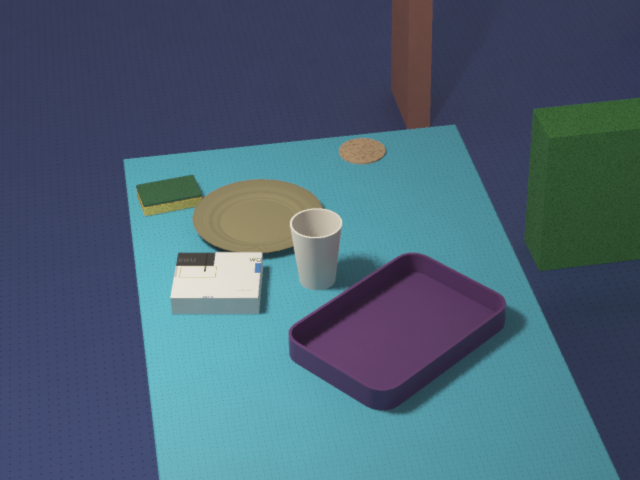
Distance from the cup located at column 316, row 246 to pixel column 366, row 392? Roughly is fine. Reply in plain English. Roughly 1ft in a straight line.
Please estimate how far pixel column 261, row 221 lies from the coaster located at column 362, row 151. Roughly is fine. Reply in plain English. About 1ft apart.
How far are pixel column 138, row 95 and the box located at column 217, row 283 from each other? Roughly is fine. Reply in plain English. Somewhere around 7ft.
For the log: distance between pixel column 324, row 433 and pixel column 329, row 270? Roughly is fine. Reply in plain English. That's roughly 1ft.
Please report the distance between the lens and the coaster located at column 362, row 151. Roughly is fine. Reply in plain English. Roughly 9ft.
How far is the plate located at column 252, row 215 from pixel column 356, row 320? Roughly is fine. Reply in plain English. It comes to 1ft.
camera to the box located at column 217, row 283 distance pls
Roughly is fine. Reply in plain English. 8ft, roughly.
